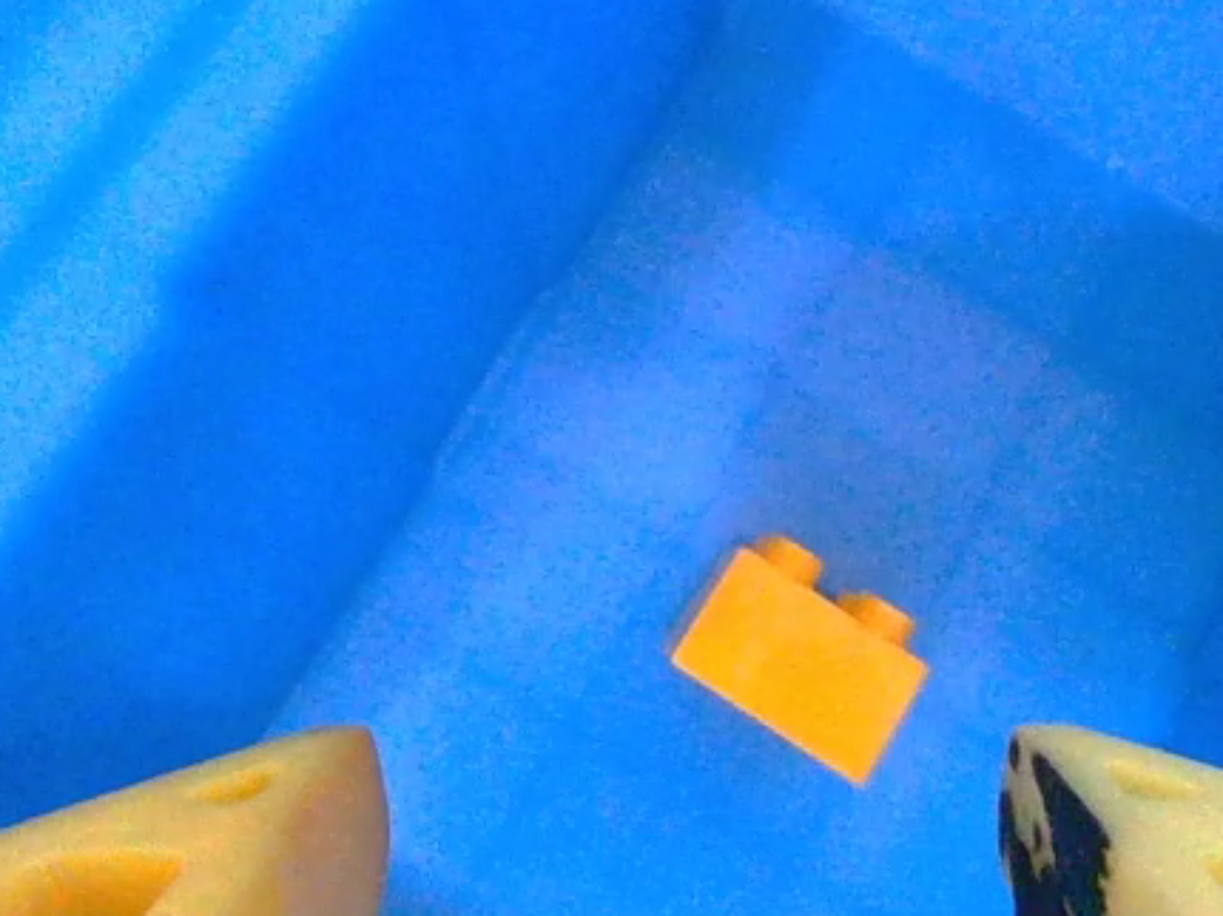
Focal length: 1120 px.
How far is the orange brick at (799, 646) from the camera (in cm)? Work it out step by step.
Real size ≈ 3.3 cm
Endpoints: (708, 587), (906, 716)
Size in pixels = √((906 - 708)² + (716 - 587)²) = 236 px
Depth = focal length × real size / size in pixels = 1120 × 3.3 / 236 = 15.7 cm
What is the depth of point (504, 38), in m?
0.115
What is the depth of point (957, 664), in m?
0.188
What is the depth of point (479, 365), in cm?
18.2
